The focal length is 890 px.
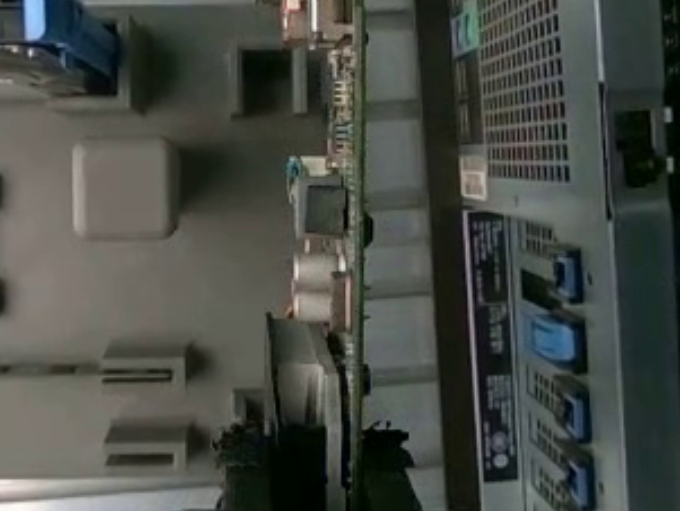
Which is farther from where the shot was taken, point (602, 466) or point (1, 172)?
point (1, 172)

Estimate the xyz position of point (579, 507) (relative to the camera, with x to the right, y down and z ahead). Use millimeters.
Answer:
(69, 73, 271)

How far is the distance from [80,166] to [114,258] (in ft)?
0.48

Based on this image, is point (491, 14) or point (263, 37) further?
point (263, 37)

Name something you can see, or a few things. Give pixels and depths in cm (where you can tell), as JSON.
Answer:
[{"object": "case wall", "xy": [536, 102], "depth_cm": 28.1}, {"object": "gpu", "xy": [326, 283]}]

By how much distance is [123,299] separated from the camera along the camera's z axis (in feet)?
1.27

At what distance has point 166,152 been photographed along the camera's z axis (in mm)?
246

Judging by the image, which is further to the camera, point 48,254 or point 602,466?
point 48,254

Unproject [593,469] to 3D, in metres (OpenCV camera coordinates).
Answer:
(0.072, 0.061, 0.264)

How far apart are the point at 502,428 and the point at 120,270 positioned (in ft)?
0.59

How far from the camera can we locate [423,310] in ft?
1.33

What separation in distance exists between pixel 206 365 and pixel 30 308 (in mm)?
82

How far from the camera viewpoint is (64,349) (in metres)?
0.39

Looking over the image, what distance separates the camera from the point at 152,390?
39.1cm

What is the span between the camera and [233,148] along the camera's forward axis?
386mm

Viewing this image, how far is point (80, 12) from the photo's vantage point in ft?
0.85

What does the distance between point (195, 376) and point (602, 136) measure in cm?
22.4

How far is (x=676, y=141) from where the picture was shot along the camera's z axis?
385 millimetres
